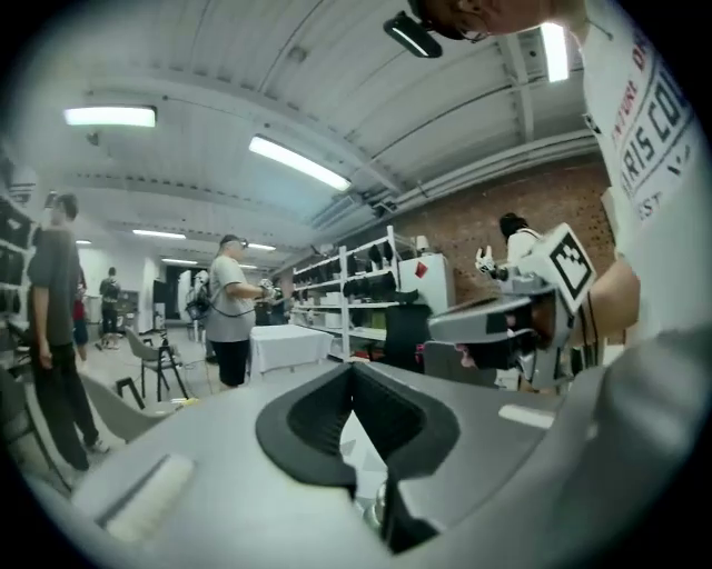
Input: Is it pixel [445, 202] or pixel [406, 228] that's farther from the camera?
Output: Pixel [406, 228].
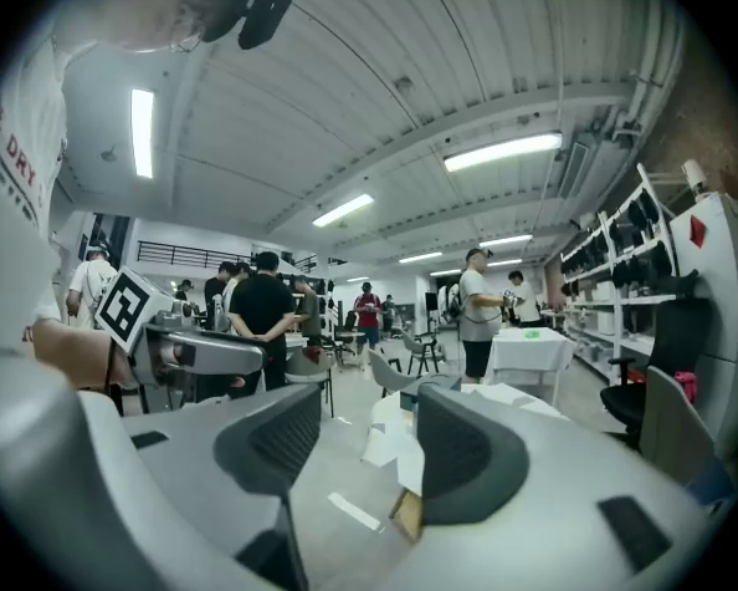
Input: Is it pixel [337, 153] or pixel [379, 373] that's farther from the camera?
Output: Pixel [337, 153].
